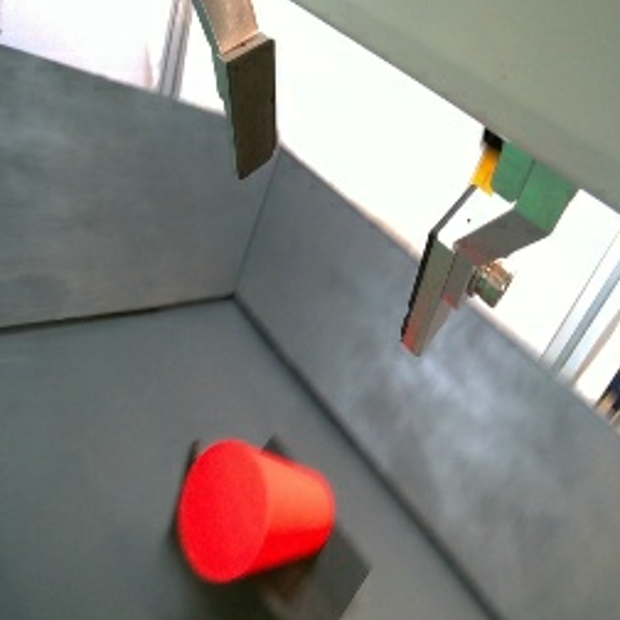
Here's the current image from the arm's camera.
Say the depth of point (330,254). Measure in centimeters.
55.4 centimeters
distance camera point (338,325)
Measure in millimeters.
510 millimeters
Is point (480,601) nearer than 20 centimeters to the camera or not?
Nope
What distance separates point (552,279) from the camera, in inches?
20.5 inches
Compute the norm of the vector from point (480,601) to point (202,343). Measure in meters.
0.363 meters
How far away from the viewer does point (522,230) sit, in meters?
0.090 meters
